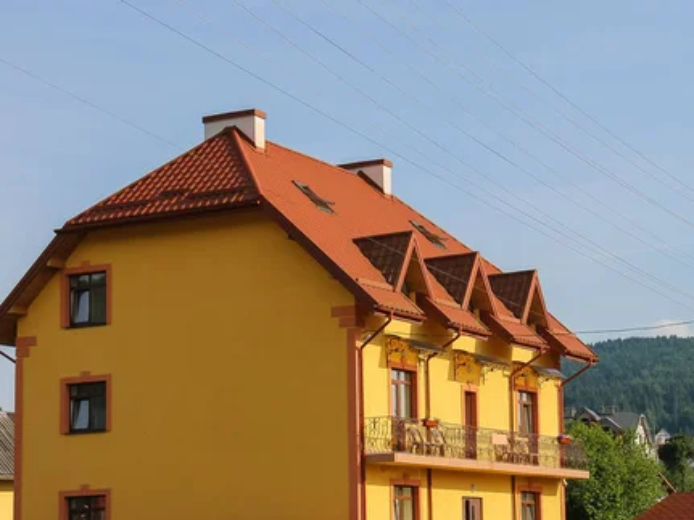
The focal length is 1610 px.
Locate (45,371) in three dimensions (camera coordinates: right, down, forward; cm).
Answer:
(-709, 262, 3812)

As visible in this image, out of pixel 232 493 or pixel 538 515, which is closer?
pixel 232 493

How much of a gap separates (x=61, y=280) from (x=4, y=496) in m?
18.2

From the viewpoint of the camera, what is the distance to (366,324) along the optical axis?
3453 centimetres

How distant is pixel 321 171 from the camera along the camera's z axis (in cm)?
4173

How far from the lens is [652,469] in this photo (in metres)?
67.8

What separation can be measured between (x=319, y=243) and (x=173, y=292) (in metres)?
4.21

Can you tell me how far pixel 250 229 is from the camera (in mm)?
35748

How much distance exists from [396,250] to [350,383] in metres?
3.55

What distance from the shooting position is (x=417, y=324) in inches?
1433

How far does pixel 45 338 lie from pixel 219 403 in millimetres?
5314

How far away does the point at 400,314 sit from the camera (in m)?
34.3

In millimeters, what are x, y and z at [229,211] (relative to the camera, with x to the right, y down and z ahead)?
(-2602, -1069, 35785)

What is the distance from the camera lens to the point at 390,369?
35710 millimetres

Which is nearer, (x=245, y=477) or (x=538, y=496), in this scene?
(x=245, y=477)

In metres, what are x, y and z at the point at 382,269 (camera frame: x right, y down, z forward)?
(0.78, 0.21, 35.74)

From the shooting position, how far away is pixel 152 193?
37403 mm

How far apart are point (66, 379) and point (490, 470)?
1018 centimetres

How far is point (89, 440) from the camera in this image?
37076 millimetres

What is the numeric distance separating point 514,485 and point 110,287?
11447 mm
